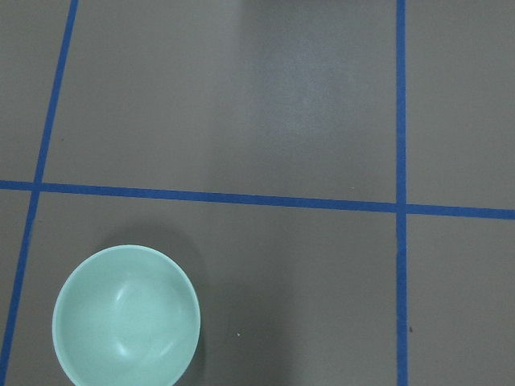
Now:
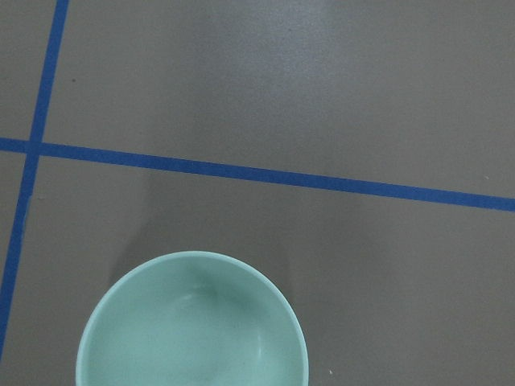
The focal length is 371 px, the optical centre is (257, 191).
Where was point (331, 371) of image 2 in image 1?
[238, 334]
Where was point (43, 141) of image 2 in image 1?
[42, 181]
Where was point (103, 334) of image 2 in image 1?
[71, 304]
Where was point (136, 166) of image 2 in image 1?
[102, 195]
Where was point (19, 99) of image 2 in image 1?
[28, 155]
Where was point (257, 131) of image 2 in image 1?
[184, 165]
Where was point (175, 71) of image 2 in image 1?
[129, 129]
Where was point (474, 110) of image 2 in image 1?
[341, 139]
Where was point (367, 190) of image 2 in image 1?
[263, 202]
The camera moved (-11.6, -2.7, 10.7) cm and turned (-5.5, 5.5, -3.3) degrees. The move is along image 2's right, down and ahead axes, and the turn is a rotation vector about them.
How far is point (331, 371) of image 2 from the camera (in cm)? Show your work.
Match in image 1: (238, 334)
Lens distortion: small
Corrected for the turn = (238, 334) rotated by (5.5, -5.5, 3.3) degrees = (196, 293)
Disparity in x = 196 − 331 = -135 px
Pixels from centre = 196 − 257 = -61 px
Depth = (focal length × move right − pixels from centre × move ahead) / disparity = (371 × (-11.6) − (-61) × 10.7) / (-135) = (-4303.6 − (-652.7)) / (-135) = -3650.9 / (-135) = 27.0 cm
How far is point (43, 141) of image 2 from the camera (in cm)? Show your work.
Match in image 1: (42, 181)
Lens distortion: small
Corrected for the turn = (42, 181) rotated by (5.5, -5.5, 3.3) degrees = (-9, 129)
Disparity in x = -9 − 43 = -52 px
Pixels from centre = -9 − 257 = -266 px
Depth = (focal length × move right − pixels from centre × move ahead) / disparity = (371 × (-11.6) − (-266) × 10.7) / (-52) = (-4303.6 − (-2846.2)) / (-52) = -1457.4 / (-52) = 28.0 cm
